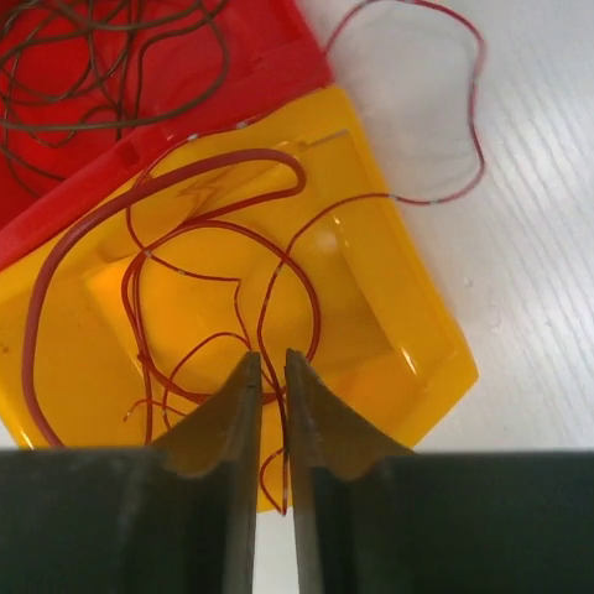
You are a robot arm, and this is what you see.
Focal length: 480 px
1. In the direction the gripper is pointing, how far off is the yellow plastic bin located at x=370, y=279?
1. 6.4 centimetres
2. 3.2 centimetres
2
2. Horizontal alignment with the yellow plastic bin requires moving which way, left or right?
1. left
2. right
2
